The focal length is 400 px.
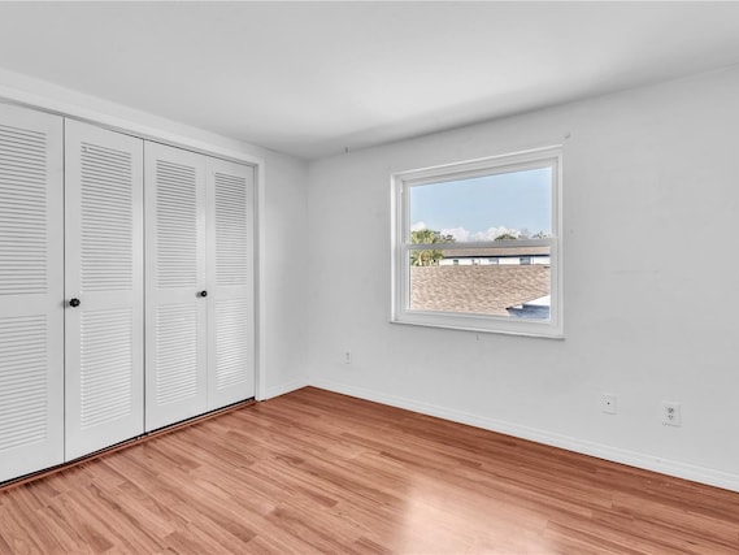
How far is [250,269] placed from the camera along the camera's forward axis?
3631mm

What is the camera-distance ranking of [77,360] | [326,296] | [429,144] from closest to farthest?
[77,360] < [429,144] < [326,296]

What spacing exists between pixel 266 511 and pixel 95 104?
2644mm

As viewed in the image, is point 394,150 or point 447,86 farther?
point 394,150

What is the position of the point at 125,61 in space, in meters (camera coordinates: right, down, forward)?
(-1.29, -1.14, 2.13)

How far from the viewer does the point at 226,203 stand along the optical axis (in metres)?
3.42

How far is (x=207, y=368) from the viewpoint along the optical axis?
330 cm

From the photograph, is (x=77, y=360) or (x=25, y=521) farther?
(x=77, y=360)

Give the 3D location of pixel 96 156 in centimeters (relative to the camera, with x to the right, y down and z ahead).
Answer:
(-178, -79, 261)

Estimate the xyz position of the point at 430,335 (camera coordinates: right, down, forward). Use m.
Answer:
(0.51, 0.49, 3.33)

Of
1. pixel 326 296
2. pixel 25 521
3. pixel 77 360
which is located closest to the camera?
pixel 25 521

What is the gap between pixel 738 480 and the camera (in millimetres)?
2146

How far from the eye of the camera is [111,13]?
5.67ft

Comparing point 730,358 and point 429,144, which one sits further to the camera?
point 429,144

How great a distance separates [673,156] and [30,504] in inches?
157

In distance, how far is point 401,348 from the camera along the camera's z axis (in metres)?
3.50

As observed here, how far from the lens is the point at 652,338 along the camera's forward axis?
2.38 m

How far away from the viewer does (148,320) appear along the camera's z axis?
2.90 meters

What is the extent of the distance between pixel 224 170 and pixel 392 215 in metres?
1.49

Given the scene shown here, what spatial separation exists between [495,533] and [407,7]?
7.75 ft

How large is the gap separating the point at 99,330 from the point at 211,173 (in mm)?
1451

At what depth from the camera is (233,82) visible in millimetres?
2369

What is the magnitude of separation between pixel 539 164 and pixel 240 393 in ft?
10.1
